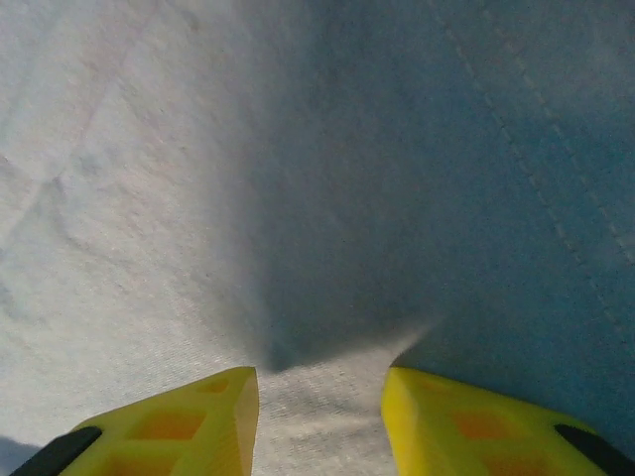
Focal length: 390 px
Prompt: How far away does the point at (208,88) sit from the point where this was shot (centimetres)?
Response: 9.0

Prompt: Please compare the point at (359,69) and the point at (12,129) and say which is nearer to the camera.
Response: point at (359,69)

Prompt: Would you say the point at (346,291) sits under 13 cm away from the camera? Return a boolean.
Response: true

